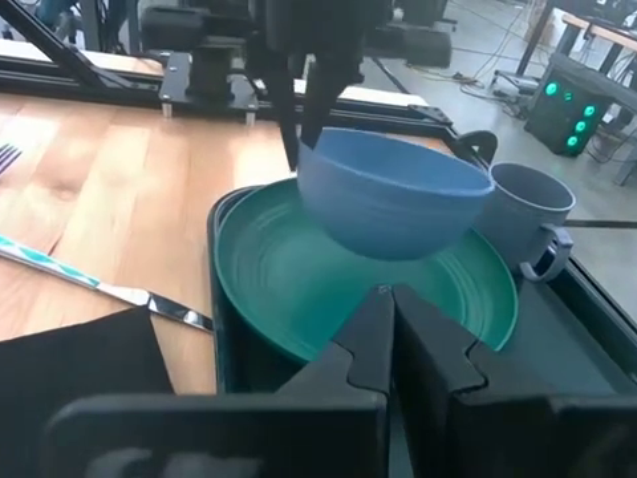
> farther from camera: the point at (78,284) or the blue bowl near (386,199)? Reply in plain English.
Of the pair the point at (78,284) and the blue bowl near (386,199), the one farther out is the point at (78,284).
> farther from camera: the point at (203,89) or the plate near (274,287)? Reply in plain English.
Of the pair the point at (203,89) and the plate near (274,287), the one farther out is the point at (203,89).
> farther from camera: the point at (408,218) or the point at (89,300)? Reply in plain English.
Of the pair the point at (408,218) and the point at (89,300), the one farther out is the point at (89,300).
> farther from camera: the point at (216,341) or the point at (158,165)? Reply in plain English.
Of the pair the point at (216,341) and the point at (158,165), the one farther out is the point at (158,165).
